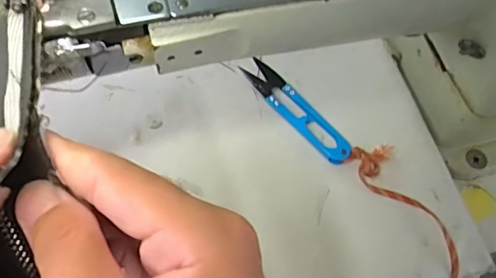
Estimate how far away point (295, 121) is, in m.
0.327
